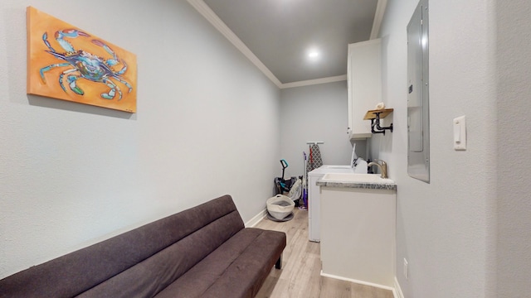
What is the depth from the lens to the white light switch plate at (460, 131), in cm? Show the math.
Edges: (459, 116), (460, 150)
True size parallel to the image plane ≈ 12.4 cm
Size in the image = √((460 − 459)² + (150 − 116)²) = 34 px
Focal length ≈ 190 px
Distance = focal length × true size ÷ size in the image = 190 × 12.4 ÷ 34 = 69.3 cm
